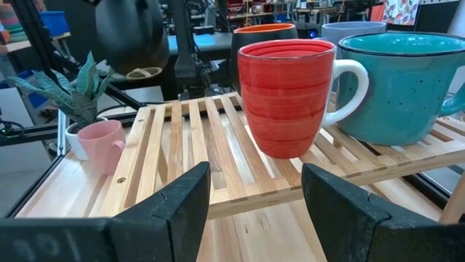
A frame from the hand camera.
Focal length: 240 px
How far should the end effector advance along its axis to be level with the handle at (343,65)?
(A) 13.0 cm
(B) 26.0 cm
(A)
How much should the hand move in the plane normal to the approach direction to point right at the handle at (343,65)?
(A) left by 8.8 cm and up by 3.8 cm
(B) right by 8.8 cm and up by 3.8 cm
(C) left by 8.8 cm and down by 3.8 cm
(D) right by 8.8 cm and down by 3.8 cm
(B)
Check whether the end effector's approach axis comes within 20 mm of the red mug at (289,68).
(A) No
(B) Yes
(A)
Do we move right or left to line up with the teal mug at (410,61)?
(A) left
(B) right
(B)
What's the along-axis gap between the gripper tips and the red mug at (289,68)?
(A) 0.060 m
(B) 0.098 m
(B)
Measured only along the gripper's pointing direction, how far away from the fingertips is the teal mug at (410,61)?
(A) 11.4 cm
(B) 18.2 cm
(A)
